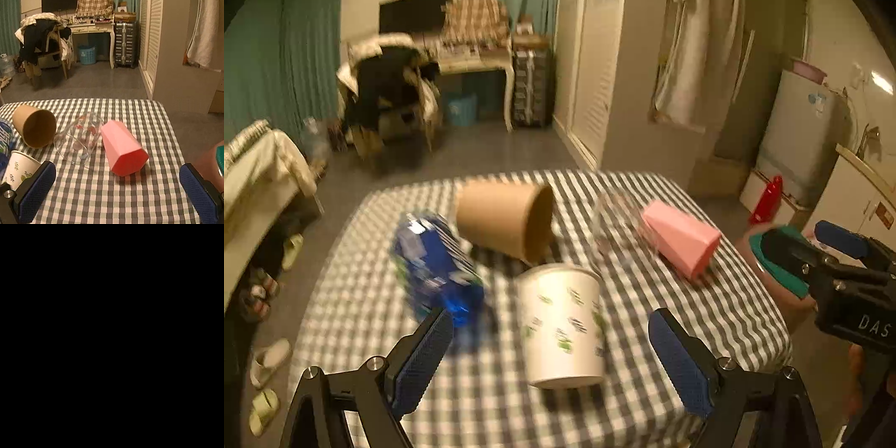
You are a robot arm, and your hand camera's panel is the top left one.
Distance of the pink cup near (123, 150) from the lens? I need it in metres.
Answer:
0.221 metres
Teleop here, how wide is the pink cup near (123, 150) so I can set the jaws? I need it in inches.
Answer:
2.3 inches
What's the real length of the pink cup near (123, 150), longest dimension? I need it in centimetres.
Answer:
10.7 centimetres
